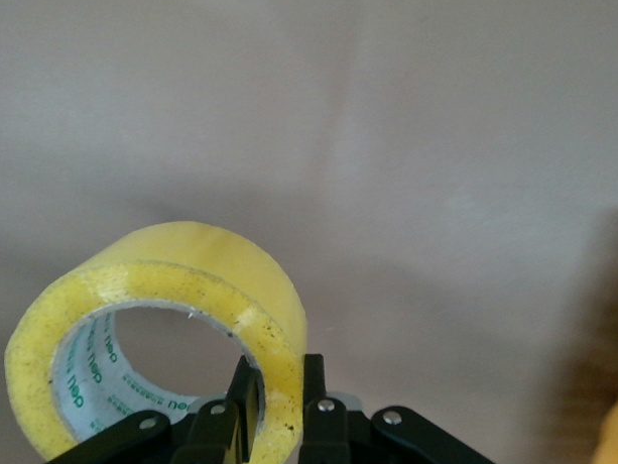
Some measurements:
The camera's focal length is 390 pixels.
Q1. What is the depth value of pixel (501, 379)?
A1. About 13.5 inches.

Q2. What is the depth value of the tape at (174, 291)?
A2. About 4.9 inches.

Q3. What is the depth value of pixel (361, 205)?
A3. About 13.8 inches.

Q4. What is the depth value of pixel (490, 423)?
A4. About 13.6 inches.

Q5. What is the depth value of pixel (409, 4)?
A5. About 13.3 inches.

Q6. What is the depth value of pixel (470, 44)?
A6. About 13.2 inches.

